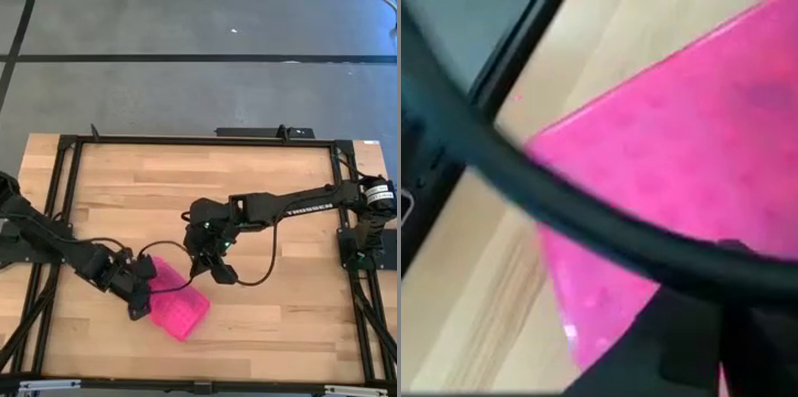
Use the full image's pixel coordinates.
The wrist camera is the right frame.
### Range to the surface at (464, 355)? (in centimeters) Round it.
31

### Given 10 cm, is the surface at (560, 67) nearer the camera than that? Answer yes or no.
no

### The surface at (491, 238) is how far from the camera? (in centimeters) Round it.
33

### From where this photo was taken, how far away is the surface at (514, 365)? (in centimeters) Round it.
29

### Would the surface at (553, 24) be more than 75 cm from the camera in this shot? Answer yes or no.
no

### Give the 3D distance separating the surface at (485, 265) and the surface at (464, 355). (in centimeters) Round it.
5

